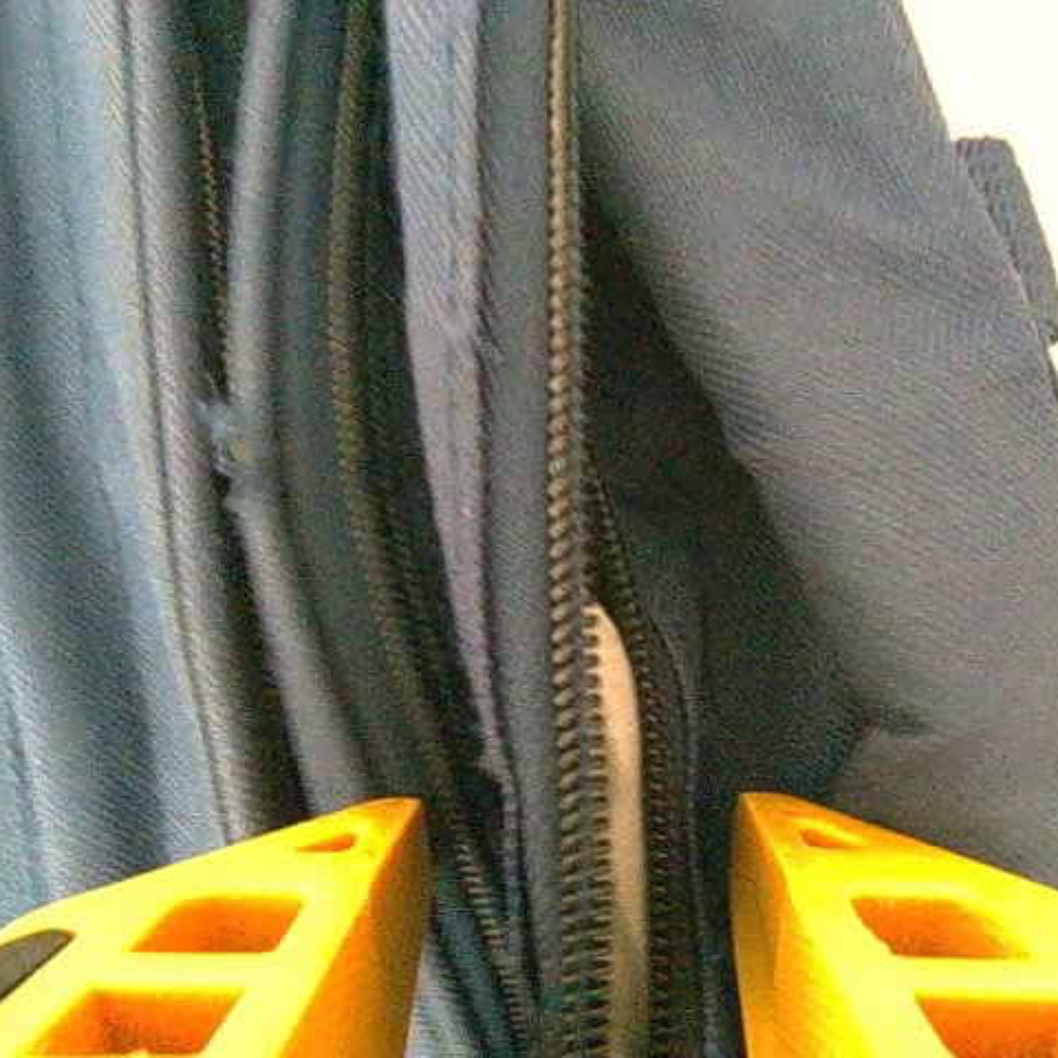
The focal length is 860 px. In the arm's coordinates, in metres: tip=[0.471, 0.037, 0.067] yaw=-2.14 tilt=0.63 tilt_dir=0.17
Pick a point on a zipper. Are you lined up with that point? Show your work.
Zipper: at (578, 640)
Where the gripper would land if lowered straight down: (593, 854)
Error right in the picture ≈ 0.006 m
Error up in the picture ≈ 0.025 m
Picture right, in the arm's axes = (cos(yaw), sin(yaw)) = (cos(-2.14), sin(-2.14)) = (-0.539, -0.842)
Picture up, in the arm's axes = (-sin(yaw), cos(yaw)) = (0.842, -0.539)
Move = error right · picture right + error up · picture up = 0.006 · (-0.539, -0.842) + 0.025 · (0.842, -0.539) = (0.018, -0.019) m
New position = tip + move = (0.471, 0.037) + (0.018, -0.019) = (0.489, 0.018) m
Length of the move = √(0.018² + (-0.019)²) = 0.026 m
Lined up (within 0.02 m)? 0.026 ≥ 0.02, so no
